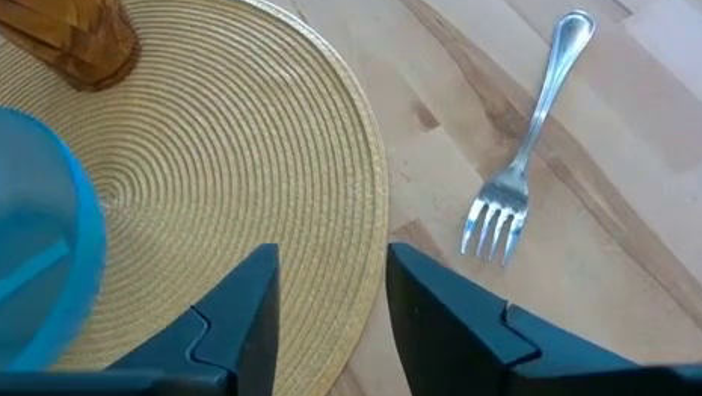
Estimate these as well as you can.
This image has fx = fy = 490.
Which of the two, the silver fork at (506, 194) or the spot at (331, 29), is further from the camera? spot at (331, 29)
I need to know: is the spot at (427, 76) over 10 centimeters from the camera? Yes.
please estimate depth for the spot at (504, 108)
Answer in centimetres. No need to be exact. 31
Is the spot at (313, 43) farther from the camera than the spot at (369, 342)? Yes.
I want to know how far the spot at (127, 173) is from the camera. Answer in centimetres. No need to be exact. 31
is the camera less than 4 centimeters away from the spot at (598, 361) No.
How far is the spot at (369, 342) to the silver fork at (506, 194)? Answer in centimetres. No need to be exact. 11
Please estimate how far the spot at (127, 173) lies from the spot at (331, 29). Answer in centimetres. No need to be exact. 17
